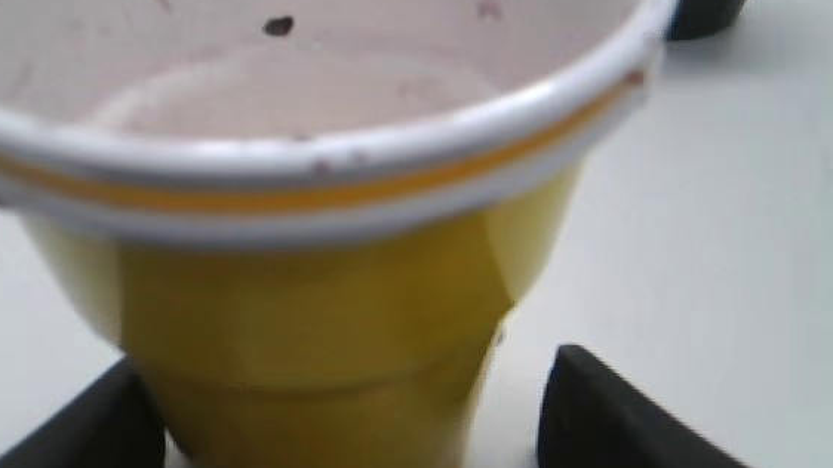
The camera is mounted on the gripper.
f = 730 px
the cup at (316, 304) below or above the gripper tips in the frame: Above.
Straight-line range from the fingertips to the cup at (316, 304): 5.8 cm.
